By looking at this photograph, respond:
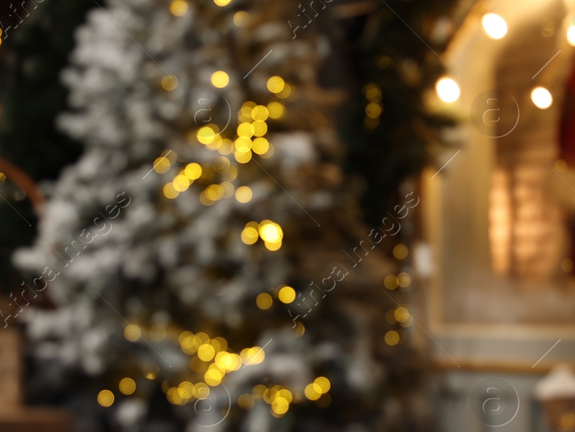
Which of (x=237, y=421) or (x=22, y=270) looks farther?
(x=22, y=270)

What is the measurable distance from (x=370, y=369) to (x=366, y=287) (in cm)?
39

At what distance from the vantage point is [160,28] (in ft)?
13.6

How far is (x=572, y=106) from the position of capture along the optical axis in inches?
198

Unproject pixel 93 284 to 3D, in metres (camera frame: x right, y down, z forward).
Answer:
(-0.75, 0.27, 3.97)

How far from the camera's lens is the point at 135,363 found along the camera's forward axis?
405 cm

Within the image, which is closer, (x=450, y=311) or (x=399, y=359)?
(x=399, y=359)

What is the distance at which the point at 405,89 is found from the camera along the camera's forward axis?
17.0 feet

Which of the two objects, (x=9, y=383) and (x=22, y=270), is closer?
(x=9, y=383)

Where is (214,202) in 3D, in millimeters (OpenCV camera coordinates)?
(-286, -52, 4031)

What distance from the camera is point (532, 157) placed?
532 cm

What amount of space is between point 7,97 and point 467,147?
2.46m

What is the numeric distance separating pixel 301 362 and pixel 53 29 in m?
2.45

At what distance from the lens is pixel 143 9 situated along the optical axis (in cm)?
421

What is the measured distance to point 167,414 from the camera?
388cm

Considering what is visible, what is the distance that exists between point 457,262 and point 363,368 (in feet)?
5.86

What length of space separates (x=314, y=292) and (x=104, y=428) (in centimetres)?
105

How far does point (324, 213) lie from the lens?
13.8 feet

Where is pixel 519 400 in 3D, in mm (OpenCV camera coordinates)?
(1195, 949, 5119)

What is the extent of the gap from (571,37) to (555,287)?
1.26 m

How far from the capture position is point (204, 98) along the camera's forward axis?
163 inches
